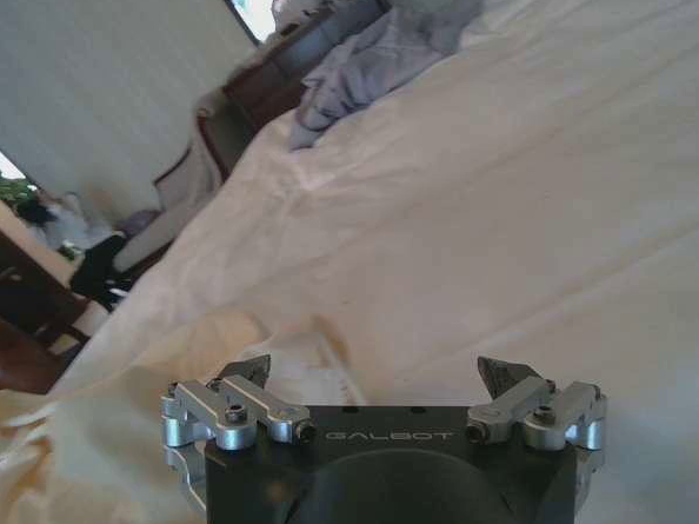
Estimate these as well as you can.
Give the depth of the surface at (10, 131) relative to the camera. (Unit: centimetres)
That's 377.2cm.
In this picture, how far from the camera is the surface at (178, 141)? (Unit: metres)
3.698m, roughly.
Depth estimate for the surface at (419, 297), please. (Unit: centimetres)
The surface at (419, 297) sits about 32.4cm away.
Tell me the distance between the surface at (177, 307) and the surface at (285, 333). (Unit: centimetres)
approx 29.4cm
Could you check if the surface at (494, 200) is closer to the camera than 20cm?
no
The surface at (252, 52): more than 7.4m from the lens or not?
no
